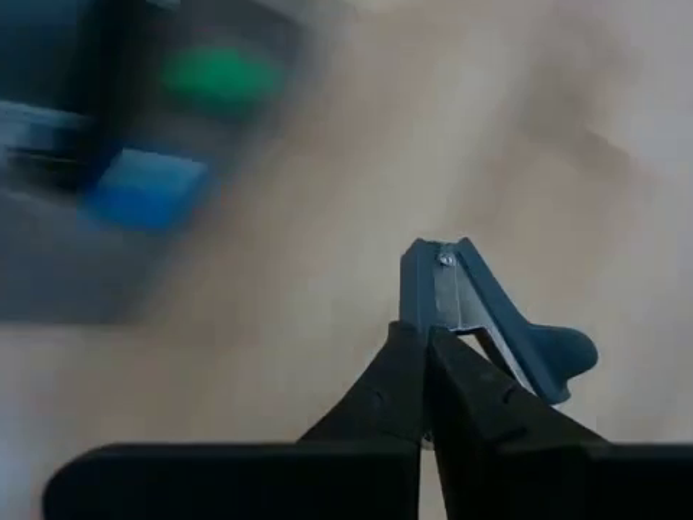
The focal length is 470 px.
The spot at pixel column 16, row 353 from the spot at pixel column 435, row 195, distance? Give it in cm. Return JSON.
Answer:
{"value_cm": 19.9}
The spot at pixel column 529, row 431 — depth? Give it in cm. Return JSON.
Answer:
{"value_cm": 5.9}
Say the depth of the spot at pixel column 540, row 262. Give it in cm. Return JSON.
Answer:
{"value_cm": 23.2}
What's the camera depth reading for the spot at pixel column 109, row 217? Give it in cm. Return JSON.
Answer:
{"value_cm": 21.8}
The spot at pixel column 2, row 319 — depth? Give it in cm. Return JSON.
Answer:
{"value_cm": 20.4}
Depth comparison between the spot at pixel column 435, row 195 and the spot at pixel column 348, row 406: which is farther? Return JSON.
Answer:
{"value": "spot at pixel column 435, row 195"}
Find the depth of the spot at pixel column 16, row 353. Give it in cm. Return JSON.
Answer:
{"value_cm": 20.2}
